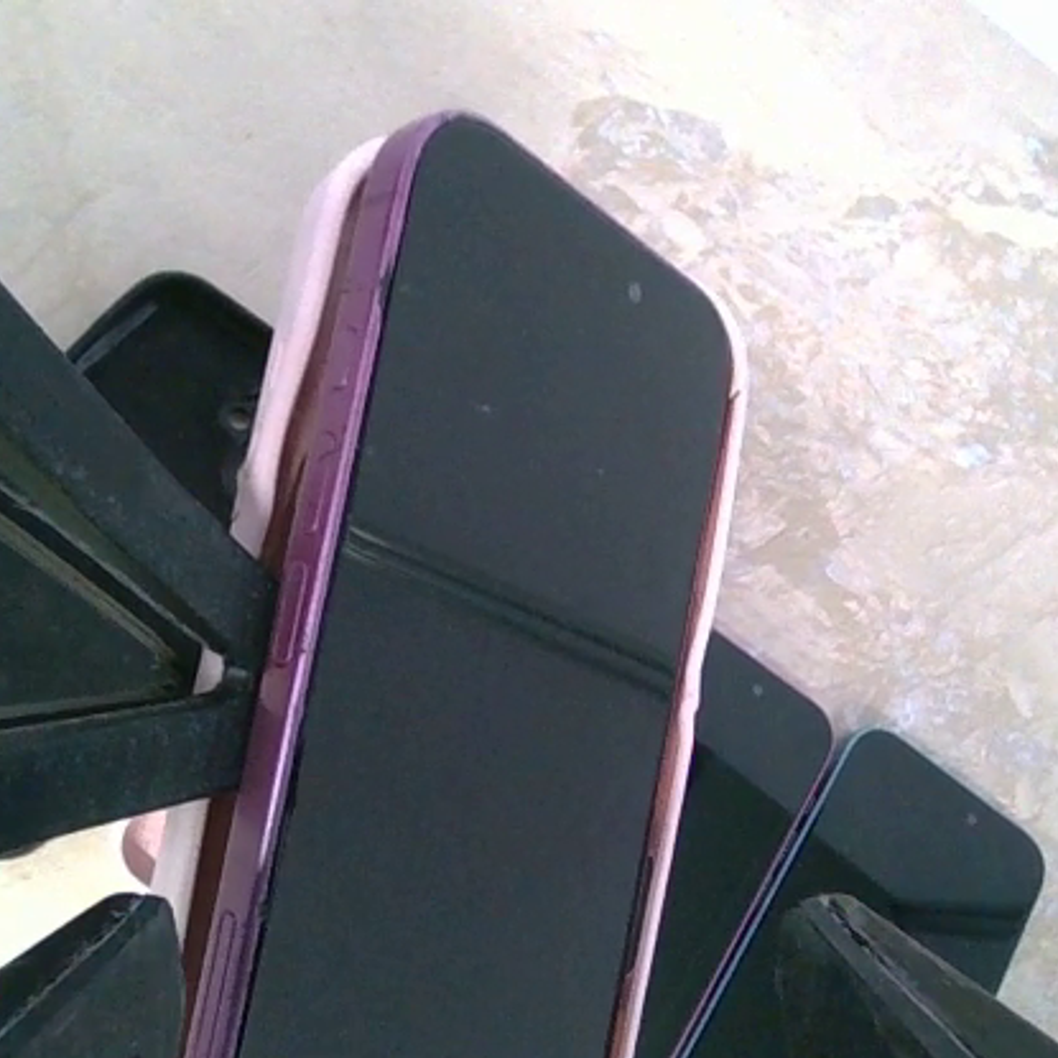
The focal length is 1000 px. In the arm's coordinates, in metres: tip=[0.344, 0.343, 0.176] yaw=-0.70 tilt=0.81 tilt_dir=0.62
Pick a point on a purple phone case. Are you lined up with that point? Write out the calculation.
Purple phone case: at (378, 228)
Spot straight below the gripper: (428, 951)
Error right in the image: about -0.014 m
Error up in the image: about 0.077 m
Image right, in the arm's axes = (cos(yaw), sin(yaw)) = (cos(-0.70), sin(-0.70)) = (0.765, -0.644)
Image up, in the arm's axes = (-sin(yaw), cos(yaw)) = (0.644, 0.765)
Move = error right * image right + error up * image up = -0.014 * (0.765, -0.644) + 0.077 * (0.644, 0.765) = (0.039, 0.068) m
Goal = tip + move = (0.344, 0.343) + (0.039, 0.068) = (0.383, 0.411) m
Distance to move = sqrt(0.039^2 + 0.068^2) = 0.078 m
Lined up (within 0.02 m)? 0.078 >= 0.02, so no
